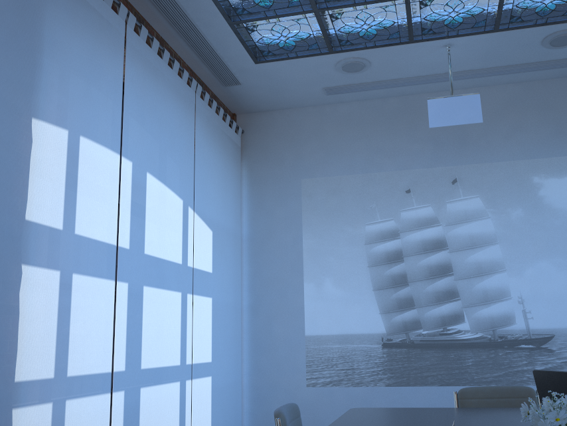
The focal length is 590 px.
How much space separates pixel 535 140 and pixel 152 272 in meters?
4.29

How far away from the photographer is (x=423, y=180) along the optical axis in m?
6.54

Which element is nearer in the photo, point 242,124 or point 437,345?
point 437,345

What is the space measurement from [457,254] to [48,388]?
4.37m

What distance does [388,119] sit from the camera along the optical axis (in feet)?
22.3

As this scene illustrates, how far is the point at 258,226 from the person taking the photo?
273 inches

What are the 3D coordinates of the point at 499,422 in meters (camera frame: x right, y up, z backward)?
(1.11, -1.07, -2.96)

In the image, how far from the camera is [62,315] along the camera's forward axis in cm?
355

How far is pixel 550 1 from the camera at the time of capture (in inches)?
195

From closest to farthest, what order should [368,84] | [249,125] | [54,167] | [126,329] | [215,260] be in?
[54,167] → [126,329] → [215,260] → [368,84] → [249,125]

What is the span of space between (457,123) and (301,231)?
228 cm

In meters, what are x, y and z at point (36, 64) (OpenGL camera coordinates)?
(-1.44, 0.87, -3.50)

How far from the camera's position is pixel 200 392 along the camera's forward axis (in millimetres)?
5432

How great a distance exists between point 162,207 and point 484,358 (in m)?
3.61

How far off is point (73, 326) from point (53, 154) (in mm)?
1054

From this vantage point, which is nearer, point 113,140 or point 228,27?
point 113,140

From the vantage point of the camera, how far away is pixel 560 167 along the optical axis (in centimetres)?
619

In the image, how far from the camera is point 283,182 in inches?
274

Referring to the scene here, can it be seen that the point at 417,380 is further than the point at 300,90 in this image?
No

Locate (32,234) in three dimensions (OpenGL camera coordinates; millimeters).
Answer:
(-1409, -124, -3344)

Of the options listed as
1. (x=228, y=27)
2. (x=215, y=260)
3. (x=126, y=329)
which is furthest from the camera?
(x=215, y=260)

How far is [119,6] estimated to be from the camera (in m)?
4.53

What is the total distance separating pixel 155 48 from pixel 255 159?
91.8 inches
